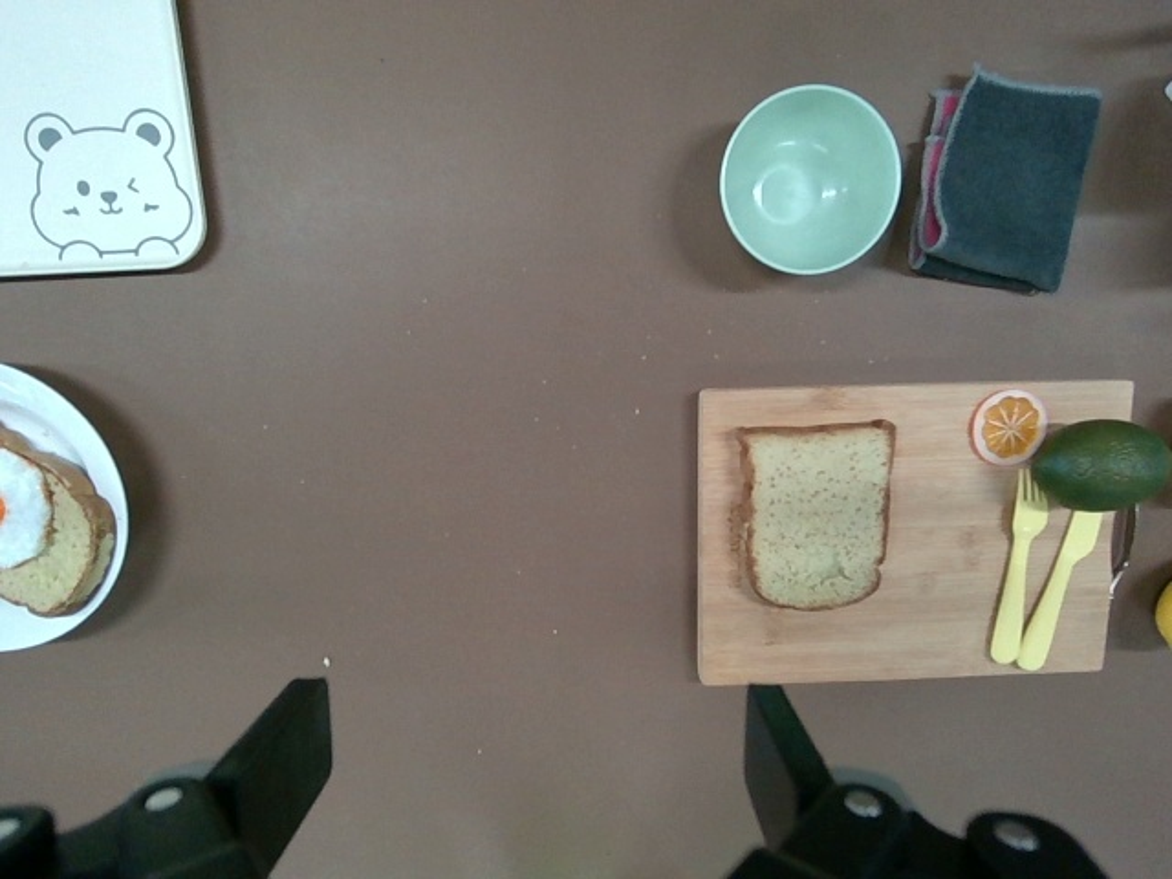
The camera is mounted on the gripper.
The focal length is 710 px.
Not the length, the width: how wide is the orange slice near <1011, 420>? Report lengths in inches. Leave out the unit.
2.2
